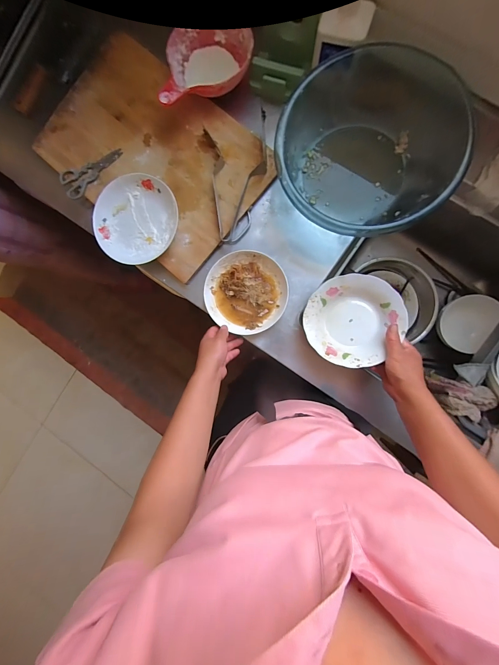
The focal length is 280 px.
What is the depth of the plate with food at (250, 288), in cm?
59.8
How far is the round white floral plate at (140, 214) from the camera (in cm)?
61.6
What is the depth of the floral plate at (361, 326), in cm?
54.4
